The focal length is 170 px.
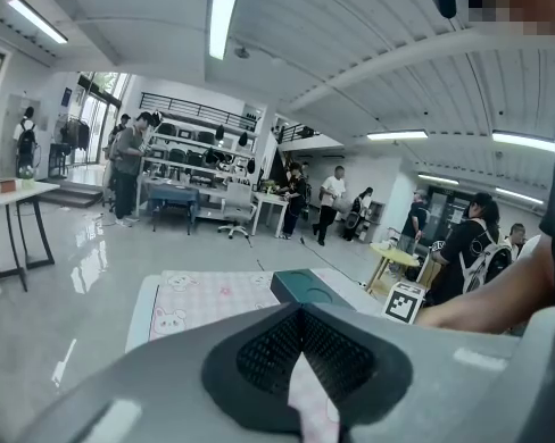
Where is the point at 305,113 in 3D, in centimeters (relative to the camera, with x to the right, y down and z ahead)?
(58.2, -245.8, 345.6)

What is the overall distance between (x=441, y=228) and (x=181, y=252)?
21.543 ft

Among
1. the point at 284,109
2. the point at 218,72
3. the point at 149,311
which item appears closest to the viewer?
the point at 149,311

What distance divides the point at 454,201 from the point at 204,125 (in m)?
6.802

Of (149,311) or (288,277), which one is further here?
(288,277)

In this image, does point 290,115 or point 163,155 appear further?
point 290,115

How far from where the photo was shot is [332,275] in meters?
0.759

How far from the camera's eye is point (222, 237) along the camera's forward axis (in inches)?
106.89

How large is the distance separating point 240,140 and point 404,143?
3482 mm

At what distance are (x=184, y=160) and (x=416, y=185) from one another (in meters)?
5.832

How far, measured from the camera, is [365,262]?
9.836 ft

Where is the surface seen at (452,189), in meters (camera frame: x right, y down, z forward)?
(5.289, -0.998, 3.678)

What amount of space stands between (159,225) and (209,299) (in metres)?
2.627

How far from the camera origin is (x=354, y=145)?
3.950 m

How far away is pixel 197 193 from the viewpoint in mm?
2491

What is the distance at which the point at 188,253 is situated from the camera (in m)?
2.022

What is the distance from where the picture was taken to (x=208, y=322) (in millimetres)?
382

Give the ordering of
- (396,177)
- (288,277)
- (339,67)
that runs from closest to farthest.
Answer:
(288,277) → (339,67) → (396,177)

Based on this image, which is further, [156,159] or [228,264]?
[156,159]

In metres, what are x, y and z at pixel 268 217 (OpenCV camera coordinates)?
(-0.193, -0.088, 3.850)

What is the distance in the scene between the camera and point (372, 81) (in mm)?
1724

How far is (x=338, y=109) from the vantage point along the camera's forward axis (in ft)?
9.392

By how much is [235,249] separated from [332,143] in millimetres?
3811
